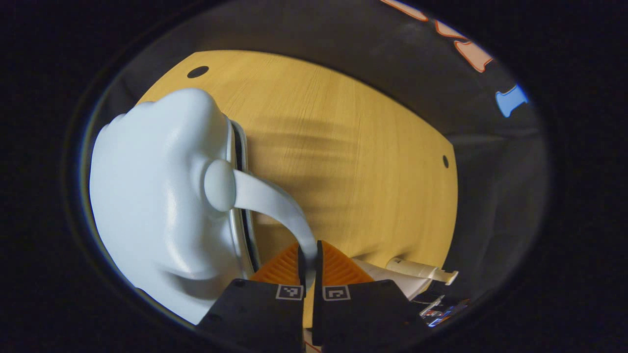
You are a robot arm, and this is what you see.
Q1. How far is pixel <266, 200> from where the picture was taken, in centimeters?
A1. 9.6 centimeters

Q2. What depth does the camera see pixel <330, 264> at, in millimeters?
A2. 98 millimeters

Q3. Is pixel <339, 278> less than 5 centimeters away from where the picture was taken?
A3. no

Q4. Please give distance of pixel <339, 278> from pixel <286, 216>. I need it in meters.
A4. 0.059 meters

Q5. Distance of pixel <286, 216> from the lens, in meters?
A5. 0.102 meters

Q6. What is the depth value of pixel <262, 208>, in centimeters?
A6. 9.5 centimeters

